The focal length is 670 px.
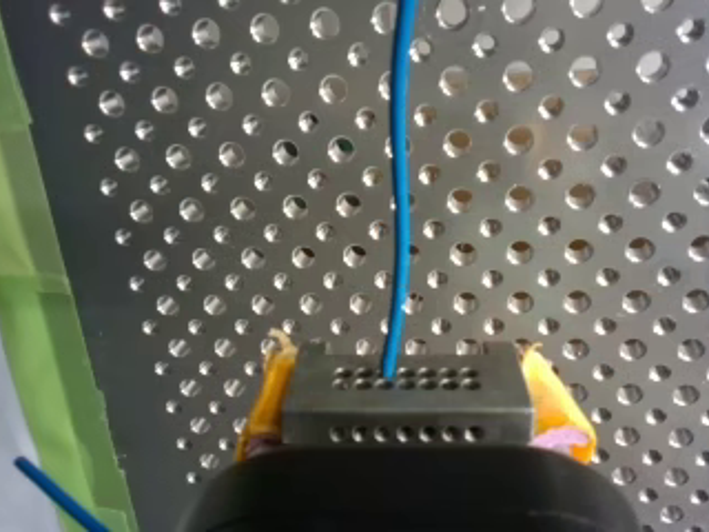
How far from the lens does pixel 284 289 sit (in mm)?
260

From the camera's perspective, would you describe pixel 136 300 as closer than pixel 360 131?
No

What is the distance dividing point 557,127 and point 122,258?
0.171 metres

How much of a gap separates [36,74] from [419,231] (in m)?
0.145

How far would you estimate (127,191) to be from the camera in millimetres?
255

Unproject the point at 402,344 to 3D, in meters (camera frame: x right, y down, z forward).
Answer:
(0.019, 0.031, 0.259)

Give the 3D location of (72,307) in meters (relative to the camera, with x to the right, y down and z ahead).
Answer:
(-0.117, 0.017, 0.284)

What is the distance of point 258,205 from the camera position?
24.7 cm

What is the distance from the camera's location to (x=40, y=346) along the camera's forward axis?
29.7cm

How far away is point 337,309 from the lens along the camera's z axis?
25.9 cm

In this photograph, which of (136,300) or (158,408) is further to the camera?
(158,408)

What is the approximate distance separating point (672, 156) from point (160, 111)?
172 millimetres

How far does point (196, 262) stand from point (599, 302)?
0.153 m

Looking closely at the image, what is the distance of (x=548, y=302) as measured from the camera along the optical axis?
0.239 metres

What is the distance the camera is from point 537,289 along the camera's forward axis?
9.37 inches

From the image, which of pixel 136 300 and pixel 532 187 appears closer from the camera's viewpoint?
pixel 532 187

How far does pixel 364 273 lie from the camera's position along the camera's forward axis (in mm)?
250
